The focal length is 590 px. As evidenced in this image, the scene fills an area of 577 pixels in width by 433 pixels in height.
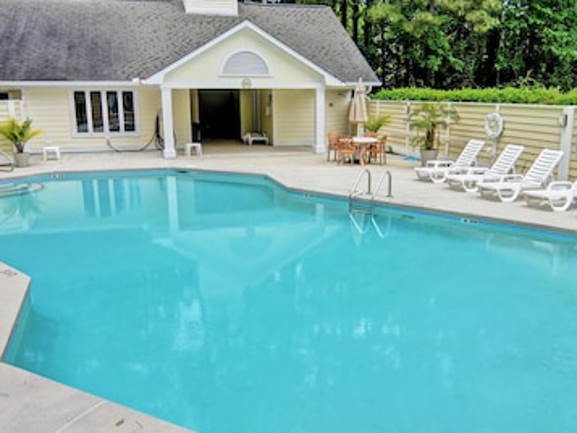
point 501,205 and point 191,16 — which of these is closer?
point 501,205

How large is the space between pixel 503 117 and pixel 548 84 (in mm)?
15474

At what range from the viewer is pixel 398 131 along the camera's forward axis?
1878cm

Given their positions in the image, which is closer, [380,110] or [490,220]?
[490,220]

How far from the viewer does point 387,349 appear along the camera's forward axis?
552cm

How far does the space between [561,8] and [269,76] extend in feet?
49.6

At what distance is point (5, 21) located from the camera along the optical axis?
63.8 ft

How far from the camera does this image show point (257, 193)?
44.6ft

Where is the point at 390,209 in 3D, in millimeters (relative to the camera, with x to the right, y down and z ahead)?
(1927, -138, 11079)

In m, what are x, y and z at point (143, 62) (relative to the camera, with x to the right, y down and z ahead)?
(-4.69, -5.00, 19.36)

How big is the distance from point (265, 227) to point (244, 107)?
42.4ft

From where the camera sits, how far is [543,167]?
11.3 m

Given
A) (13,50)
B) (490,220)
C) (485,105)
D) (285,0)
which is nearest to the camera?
(490,220)

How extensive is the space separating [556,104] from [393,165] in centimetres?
472

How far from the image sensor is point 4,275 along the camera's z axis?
6.44 metres

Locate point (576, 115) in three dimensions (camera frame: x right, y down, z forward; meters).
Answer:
(5.64, -1.98, 11.41)

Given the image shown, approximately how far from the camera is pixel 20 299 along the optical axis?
5.66m

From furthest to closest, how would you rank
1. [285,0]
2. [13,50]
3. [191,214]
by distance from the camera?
[285,0], [13,50], [191,214]

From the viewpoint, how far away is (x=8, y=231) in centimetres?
1010

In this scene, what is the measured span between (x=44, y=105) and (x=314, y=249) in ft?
42.1

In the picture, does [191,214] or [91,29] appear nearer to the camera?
[191,214]

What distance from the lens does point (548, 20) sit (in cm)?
2573

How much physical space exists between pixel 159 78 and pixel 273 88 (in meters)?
3.52
